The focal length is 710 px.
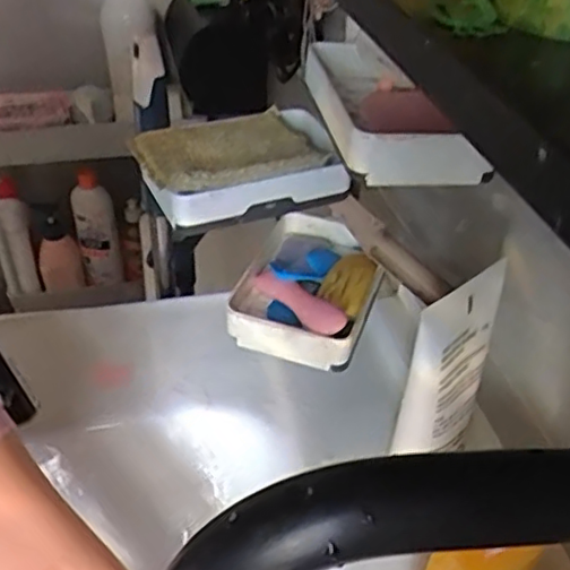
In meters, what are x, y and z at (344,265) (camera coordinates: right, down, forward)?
(0.043, -0.014, 0.509)

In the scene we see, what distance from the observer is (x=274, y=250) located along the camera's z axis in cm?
52.3

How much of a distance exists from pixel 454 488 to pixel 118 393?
400 millimetres

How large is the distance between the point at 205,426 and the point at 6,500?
182 millimetres

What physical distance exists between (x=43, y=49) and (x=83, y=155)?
0.598 feet

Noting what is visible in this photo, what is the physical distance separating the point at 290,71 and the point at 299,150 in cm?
31.2

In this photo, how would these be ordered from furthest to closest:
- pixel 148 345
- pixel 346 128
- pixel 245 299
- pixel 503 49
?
1. pixel 148 345
2. pixel 245 299
3. pixel 346 128
4. pixel 503 49

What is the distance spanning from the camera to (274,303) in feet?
1.565

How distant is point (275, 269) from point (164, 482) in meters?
0.172

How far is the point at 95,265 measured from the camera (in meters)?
1.248

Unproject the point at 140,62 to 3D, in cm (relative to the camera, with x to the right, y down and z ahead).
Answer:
(-10.3, -15.9, 52.5)

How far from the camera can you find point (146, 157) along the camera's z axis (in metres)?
0.458

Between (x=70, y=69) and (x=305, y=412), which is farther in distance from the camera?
(x=70, y=69)

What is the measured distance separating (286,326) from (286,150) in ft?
0.386

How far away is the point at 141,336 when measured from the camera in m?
0.569

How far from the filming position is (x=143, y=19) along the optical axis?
3.547ft

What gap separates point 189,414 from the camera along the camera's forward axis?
1.670 feet

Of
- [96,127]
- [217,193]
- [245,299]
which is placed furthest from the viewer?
[96,127]

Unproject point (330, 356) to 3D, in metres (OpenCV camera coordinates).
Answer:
(0.029, 0.045, 0.444)

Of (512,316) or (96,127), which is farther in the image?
(96,127)

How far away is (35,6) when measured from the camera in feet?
3.749

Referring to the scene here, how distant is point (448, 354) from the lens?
34.2 cm

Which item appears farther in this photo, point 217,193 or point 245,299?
point 245,299
